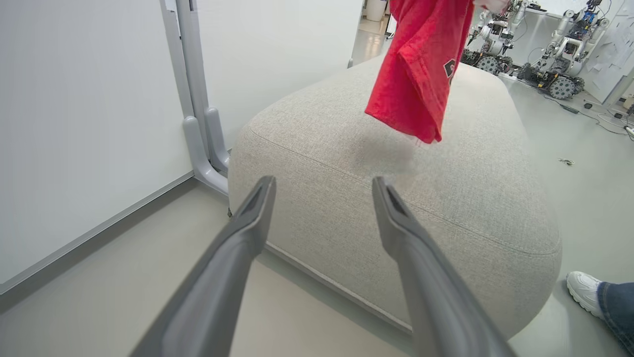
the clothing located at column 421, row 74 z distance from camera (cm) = 25
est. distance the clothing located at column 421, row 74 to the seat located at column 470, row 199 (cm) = 19
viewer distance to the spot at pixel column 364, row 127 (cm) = 42
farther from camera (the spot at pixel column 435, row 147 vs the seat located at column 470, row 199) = spot at pixel column 435, row 147
